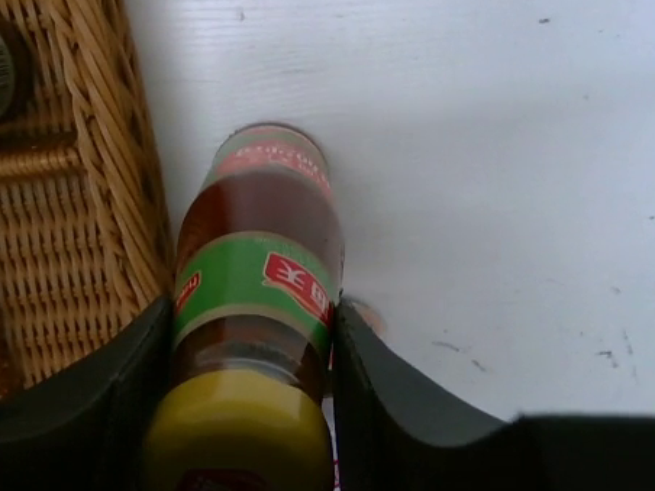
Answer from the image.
* **depth to the point at (142, 55) (millimetres):** 237
* **the point at (18, 341) camera depth (millimetres):** 279
* **camera-to-point at (213, 417) distance (millimetres):** 90
